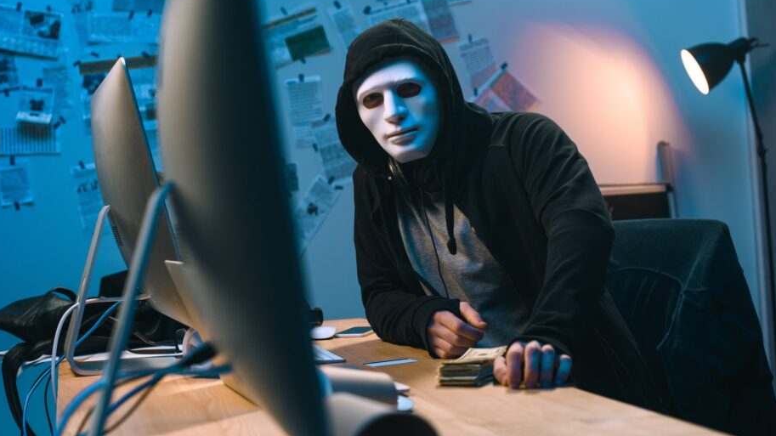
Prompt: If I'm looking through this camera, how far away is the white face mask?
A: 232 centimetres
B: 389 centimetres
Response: A

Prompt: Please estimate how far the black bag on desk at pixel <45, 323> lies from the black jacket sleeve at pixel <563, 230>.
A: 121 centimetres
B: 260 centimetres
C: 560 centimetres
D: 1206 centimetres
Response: A

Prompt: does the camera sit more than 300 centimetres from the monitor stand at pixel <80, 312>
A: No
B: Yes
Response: A

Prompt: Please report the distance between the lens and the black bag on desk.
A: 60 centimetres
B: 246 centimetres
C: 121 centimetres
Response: B

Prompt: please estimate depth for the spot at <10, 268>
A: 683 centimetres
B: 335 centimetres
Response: B

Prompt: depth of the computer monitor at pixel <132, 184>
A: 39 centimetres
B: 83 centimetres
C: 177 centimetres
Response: C

